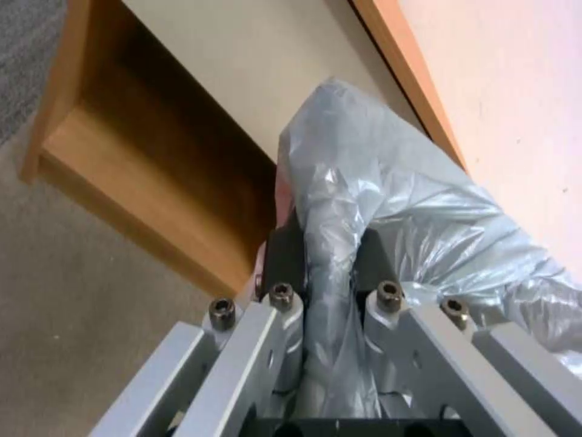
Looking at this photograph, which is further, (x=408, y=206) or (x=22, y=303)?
(x=22, y=303)

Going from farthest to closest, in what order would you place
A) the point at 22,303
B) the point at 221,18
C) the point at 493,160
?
the point at 493,160 → the point at 22,303 → the point at 221,18

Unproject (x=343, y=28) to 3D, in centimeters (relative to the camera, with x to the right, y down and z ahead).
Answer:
(4.5, -12.2, 25.5)

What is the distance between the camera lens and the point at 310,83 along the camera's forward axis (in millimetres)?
288

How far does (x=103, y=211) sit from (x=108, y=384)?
0.182 m

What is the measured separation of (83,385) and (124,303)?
3.69 inches

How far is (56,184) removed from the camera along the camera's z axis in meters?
0.412

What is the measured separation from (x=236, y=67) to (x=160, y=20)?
0.073 meters

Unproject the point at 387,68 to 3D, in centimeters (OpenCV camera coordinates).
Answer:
(8.8, -10.2, 26.9)

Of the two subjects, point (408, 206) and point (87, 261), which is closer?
point (408, 206)

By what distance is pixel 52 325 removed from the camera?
363 millimetres

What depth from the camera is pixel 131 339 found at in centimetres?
42.5

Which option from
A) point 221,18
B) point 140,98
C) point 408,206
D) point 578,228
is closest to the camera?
point 408,206

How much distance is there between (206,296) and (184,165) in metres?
0.180

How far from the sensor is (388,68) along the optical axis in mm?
269

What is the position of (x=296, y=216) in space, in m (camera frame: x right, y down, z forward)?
(0.002, 0.000, 0.117)

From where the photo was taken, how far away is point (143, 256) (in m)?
0.476

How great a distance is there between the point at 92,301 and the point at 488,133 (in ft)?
2.759

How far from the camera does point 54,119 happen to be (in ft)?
1.188

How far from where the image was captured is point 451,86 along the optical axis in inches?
25.49

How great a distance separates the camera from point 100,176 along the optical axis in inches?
16.06

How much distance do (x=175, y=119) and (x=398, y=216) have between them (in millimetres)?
507
